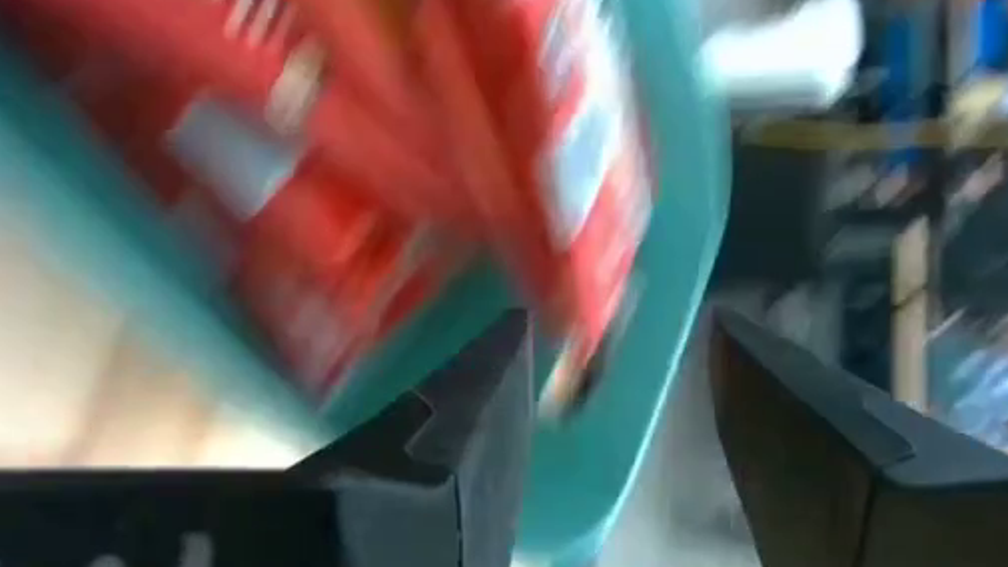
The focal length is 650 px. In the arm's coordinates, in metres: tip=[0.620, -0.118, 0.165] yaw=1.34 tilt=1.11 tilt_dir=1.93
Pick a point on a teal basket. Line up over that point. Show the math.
Teal basket: pixel (44, 190)
Spot straight below the gripper: (180, 327)
Gap right in the picture: about -0.037 m
Gap up in the picture: about 0.032 m
Picture right, in the arm's axes = (cos(yaw), sin(yaw)) = (cos(1.34), sin(1.34)) = (0.229, 0.973)
Picture up, in the arm's axes = (-sin(yaw), cos(yaw)) = (-0.973, 0.229)
Move = gap right * picture right + gap up * picture up = -0.037 * (0.229, 0.973) + 0.032 * (-0.973, 0.229) = (-0.040, -0.029) m
Goal = tip + move = (0.620, -0.118) + (-0.040, -0.029) = (0.580, -0.147) m
Distance to move = sqrt((-0.040)^2 + (-0.029)^2) = 0.049 m
Lined up to begin with (within 0.02 m)? 0.049 >= 0.02, so no
